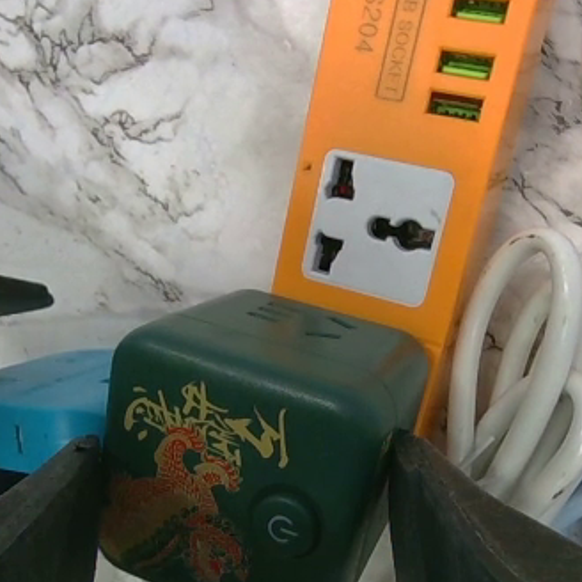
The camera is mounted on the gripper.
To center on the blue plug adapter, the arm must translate left.
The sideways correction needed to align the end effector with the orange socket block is 4.3 cm right.
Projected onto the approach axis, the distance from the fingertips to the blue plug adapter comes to 1.2 cm.
